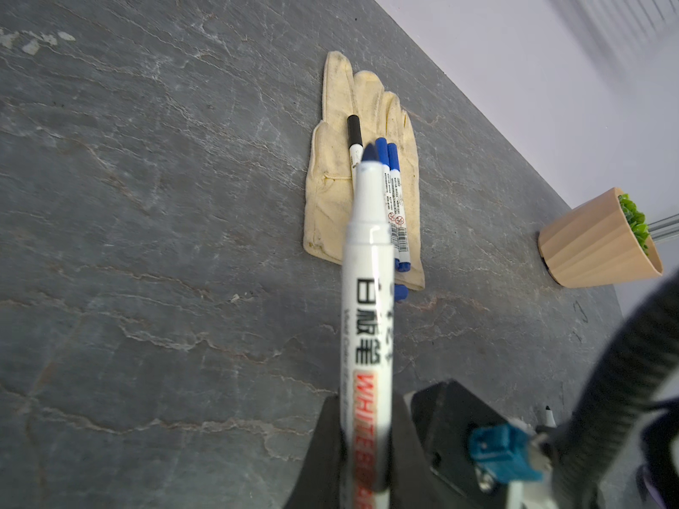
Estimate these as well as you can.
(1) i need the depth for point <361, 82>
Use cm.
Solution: The camera is 33.7cm from point <361, 82>.
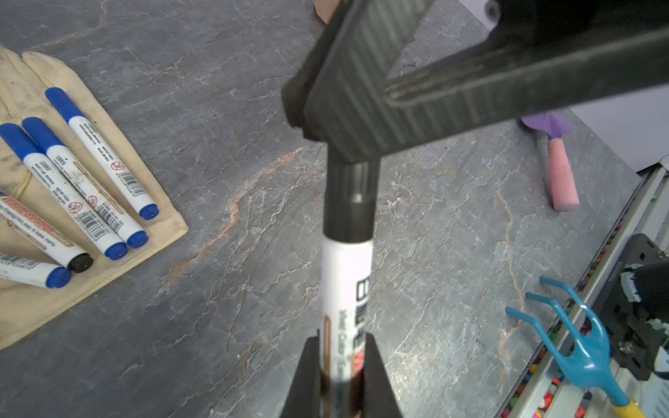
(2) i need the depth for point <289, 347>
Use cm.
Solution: The camera is 19.9cm from point <289, 347>.
